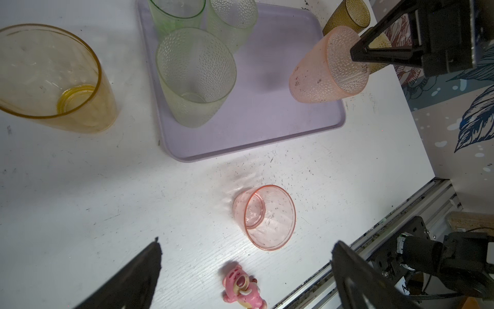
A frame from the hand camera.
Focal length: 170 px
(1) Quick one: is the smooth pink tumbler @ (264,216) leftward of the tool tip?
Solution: no
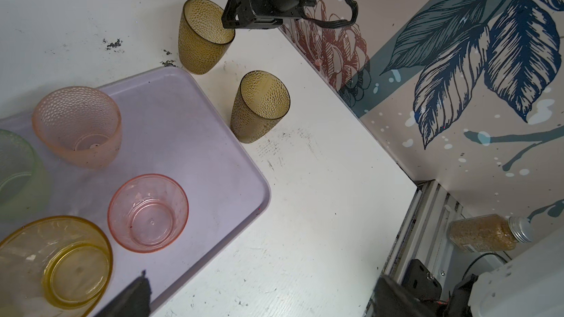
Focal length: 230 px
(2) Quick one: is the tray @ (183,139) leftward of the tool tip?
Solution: yes
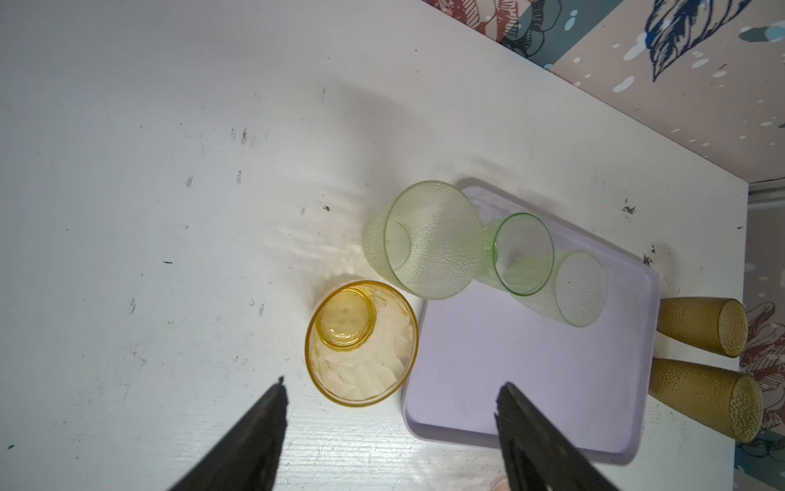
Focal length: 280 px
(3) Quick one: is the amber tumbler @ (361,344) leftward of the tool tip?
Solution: yes
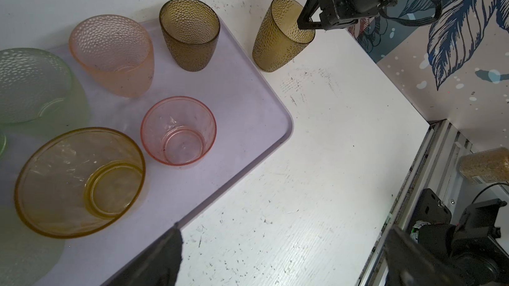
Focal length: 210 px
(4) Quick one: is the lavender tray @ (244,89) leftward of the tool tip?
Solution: yes
